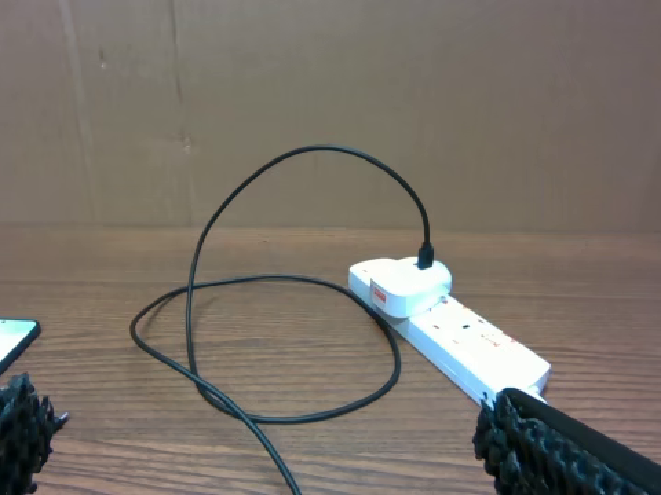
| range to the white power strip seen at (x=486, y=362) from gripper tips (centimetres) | 29.1 |
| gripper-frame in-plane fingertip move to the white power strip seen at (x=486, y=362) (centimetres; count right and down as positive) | 15.7, 14.7 |
